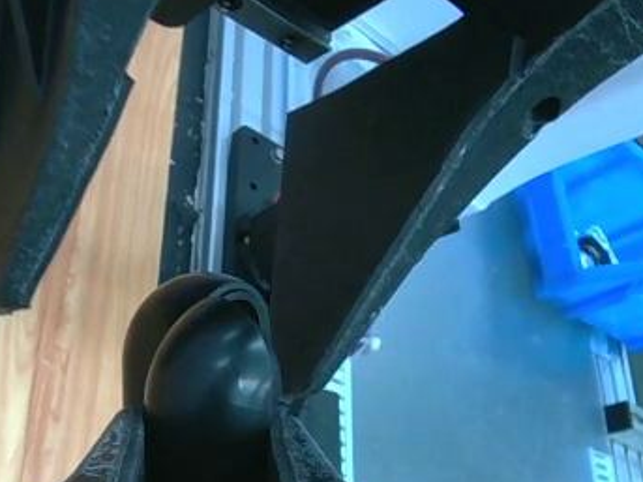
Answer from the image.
Could you tell me how far apart the point at [343, 458] and the point at [6, 368] really are? A rough figure will do. Say it as you would aloud.
twenty-four centimetres
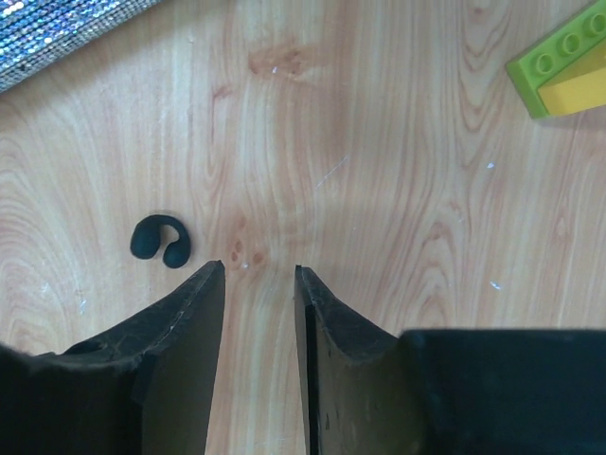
Could you tell me how far apart the point at [603, 201] and the point at [554, 76] really are? A rough figure will do. Say it as you would aloud.
eight centimetres
